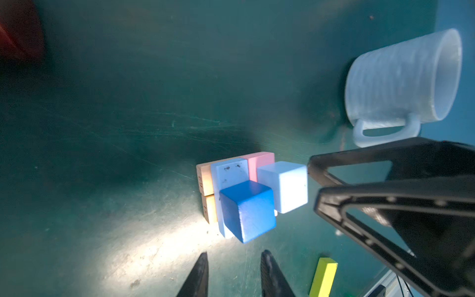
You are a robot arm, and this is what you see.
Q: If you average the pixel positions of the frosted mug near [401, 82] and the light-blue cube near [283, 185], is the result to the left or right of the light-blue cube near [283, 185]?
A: right
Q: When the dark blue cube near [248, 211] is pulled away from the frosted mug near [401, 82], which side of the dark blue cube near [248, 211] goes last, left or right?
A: right
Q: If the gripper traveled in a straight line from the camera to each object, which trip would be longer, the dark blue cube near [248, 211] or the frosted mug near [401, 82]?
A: the frosted mug
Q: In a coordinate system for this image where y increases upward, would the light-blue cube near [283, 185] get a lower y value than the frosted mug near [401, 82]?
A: yes
